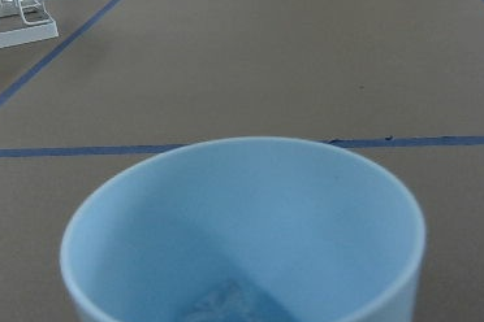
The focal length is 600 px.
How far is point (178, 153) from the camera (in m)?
0.157
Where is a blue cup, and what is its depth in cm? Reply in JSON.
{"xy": [240, 272], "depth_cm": 17.0}
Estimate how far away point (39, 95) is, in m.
0.446
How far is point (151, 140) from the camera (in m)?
0.362
